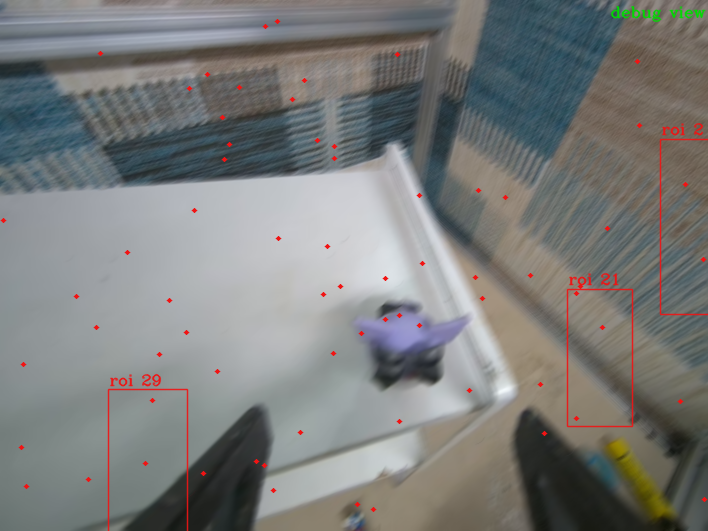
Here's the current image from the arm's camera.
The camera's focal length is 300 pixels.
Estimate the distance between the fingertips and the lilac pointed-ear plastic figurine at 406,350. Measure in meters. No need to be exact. 0.04 m.
